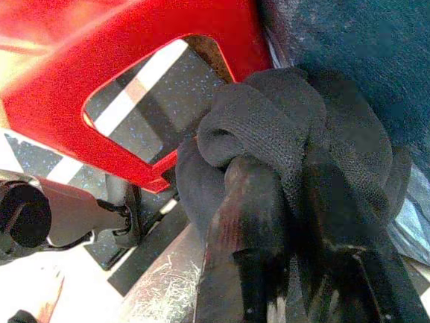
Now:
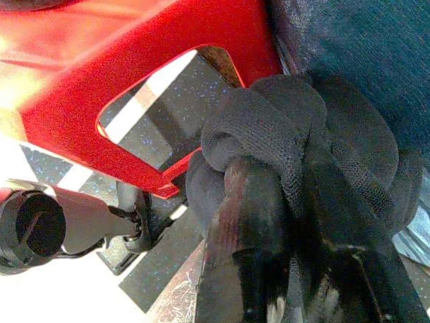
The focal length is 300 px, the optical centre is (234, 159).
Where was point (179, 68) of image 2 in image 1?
[170, 61]
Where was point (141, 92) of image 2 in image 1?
[131, 85]
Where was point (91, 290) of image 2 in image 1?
[78, 285]
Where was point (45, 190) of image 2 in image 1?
[30, 181]
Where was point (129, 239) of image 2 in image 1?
[118, 233]
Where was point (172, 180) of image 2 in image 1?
[162, 174]
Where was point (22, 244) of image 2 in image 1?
[5, 235]
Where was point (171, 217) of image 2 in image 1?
[162, 211]
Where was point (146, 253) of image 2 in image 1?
[135, 248]
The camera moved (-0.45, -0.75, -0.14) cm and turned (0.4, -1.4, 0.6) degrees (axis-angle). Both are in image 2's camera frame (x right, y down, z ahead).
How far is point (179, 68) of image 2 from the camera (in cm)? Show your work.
Match in image 1: (170, 61)
Lens distortion: small
Corrected for the turn = (170, 61) rotated by (-0.4, 1.4, -0.6) degrees = (177, 64)
Parallax in y = 64 - 68 = -4 px, too small to triangulate
Estimated depth: about 70.1 cm
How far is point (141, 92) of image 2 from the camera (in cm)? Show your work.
Match in image 1: (131, 85)
Lens distortion: small
Corrected for the turn = (131, 85) rotated by (-0.4, 1.4, -0.6) degrees = (139, 89)
Parallax in y = 89 - 92 = -3 px, too small to triangulate
Estimated depth: about 71.1 cm
